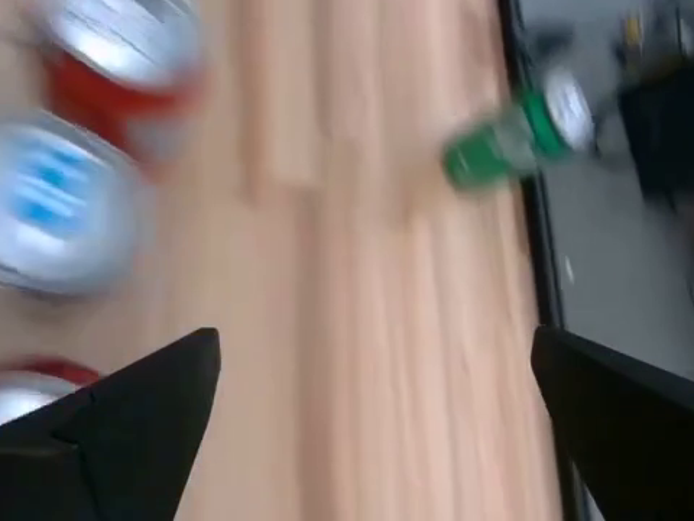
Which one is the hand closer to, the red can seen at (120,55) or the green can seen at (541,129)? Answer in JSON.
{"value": "red can"}
